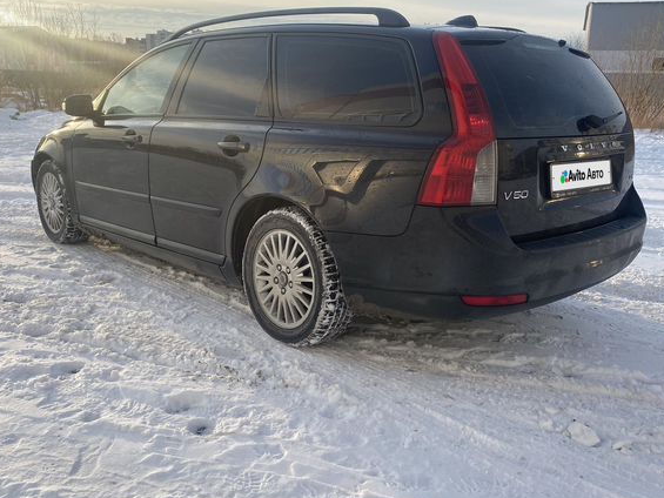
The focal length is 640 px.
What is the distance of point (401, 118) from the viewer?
3026 millimetres

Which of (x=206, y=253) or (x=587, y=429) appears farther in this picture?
(x=206, y=253)

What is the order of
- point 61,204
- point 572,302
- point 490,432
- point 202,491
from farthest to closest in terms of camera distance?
point 61,204
point 572,302
point 490,432
point 202,491

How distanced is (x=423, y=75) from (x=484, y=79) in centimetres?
28

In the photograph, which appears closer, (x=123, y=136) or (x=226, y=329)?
(x=226, y=329)

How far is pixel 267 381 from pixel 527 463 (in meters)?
1.28

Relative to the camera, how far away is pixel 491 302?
2.92 metres

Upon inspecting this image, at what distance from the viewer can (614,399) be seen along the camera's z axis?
2.98 meters

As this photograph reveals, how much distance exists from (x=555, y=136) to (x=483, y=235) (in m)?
0.65

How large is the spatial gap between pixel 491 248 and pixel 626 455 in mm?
1007

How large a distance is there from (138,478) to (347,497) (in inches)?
30.0

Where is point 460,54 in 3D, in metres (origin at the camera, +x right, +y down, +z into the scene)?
(0.59, -0.90, 2.99)

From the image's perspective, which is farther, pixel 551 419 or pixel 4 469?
pixel 551 419

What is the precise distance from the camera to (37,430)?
2617mm

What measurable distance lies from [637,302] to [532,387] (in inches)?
59.2

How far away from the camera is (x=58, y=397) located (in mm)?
2879

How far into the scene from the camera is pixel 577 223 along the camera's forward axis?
3.22 meters

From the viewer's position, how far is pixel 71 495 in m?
2.23

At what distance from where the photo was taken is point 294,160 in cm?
338

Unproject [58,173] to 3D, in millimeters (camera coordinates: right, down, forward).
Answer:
(-2282, -631, 5446)

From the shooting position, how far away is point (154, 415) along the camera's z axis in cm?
277

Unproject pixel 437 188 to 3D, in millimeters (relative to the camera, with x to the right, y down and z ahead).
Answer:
(469, -267, 2846)

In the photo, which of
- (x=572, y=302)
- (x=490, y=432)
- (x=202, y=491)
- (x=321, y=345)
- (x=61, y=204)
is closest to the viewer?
(x=202, y=491)
